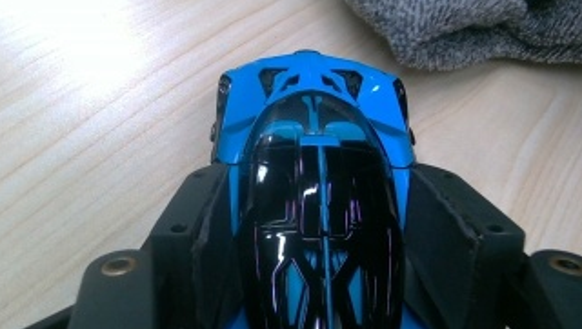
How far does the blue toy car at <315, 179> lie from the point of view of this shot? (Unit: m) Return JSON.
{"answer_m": 0.09}
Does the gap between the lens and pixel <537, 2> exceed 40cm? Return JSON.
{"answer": false}
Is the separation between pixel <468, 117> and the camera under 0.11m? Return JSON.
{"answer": false}
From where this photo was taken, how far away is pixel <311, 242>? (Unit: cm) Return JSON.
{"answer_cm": 8}
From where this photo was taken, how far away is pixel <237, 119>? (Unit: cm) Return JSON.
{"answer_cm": 11}
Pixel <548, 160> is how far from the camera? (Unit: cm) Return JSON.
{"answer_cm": 16}
